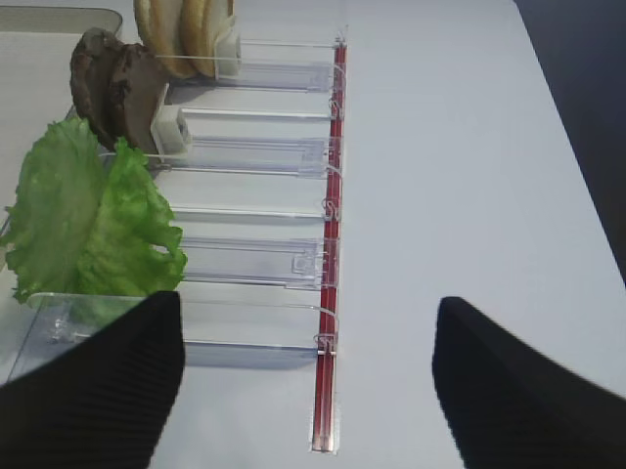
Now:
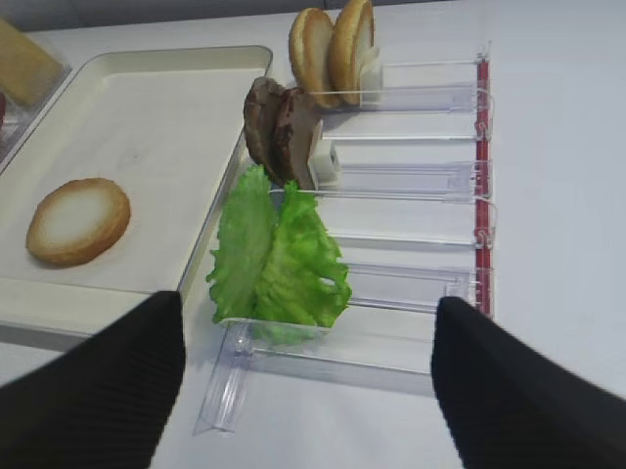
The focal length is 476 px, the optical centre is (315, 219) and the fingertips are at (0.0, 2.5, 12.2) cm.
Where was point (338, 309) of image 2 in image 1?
[173, 280]
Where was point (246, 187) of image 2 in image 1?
[61, 137]
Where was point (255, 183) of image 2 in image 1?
[74, 136]
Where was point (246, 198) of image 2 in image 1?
[61, 151]
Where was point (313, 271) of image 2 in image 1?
[143, 237]
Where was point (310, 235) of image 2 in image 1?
[139, 196]
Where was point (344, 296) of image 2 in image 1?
[179, 265]
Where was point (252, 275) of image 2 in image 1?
[72, 246]
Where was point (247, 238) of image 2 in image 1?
[63, 200]
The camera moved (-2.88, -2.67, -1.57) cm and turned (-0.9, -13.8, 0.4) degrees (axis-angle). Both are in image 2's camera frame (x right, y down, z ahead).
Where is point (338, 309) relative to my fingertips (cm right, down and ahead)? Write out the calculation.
Same point in image 1: (173, 280)
Lens distortion: small
With the camera's turn undone = (173, 280) rotated by (0.9, 13.8, -0.4) degrees = (292, 271)
Shift in x = 292 − 338 = -46 px
Pixels from centre = 292 − 315 = -23 px
Depth = (focal length × move right − pixels from centre × move ahead) / shift = (476 × (-2.88) − (-23) × (-1.57)) / (-46) = (-1370.88 − 36.11) / (-46) = -1406.99 / (-46) = 30.6 cm
Right of the camera = (x − centre x) × depth / focal length = (338 − 315) × 30.6 / 476 = 1.5 cm
Down from the camera = (y − centre y) × depth / focal length = (309 − 219) × 30.6 / 476 = 5.8 cm
From the fingertips = (right, down, depth) − fingertips = (1.5, 5.8, 30.6) − (0.0, 2.5, 12.2) = (1.5, 3.3, 18.4) cm
Between the fingers? no
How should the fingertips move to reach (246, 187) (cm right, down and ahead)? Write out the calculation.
Same point in image 1: (61, 137)
Lens distortion: small
With the camera's turn undone = (61, 137) rotated by (0.9, 13.8, -0.4) degrees = (193, 138)
Shift in x = 193 − 246 = -53 px
Pixels from centre = 193 − 315 = -122 px
Depth = (focal length × move right − pixels from centre × move ahead) / shift = (476 × (-2.88) − (-122) × (-1.57)) / (-53) = (-1370.88 − 191.54) / (-53) = -1562.42 / (-53) = 29.5 cm
Right of the camera = (x − centre x) × depth / focal length = (246 − 315) × 29.5 / 476 = -4.3 cm
Down from the camera = (y − centre y) × depth / focal length = (187 − 219) × 29.5 / 476 = -2.0 cm
From the fingertips = (right, down, depth) − fingertips = (-4.3, -2.0, 29.5) − (0.0, 2.5, 12.2) = (-4.3, -4.5, 17.3) cm
Between the fingers? no
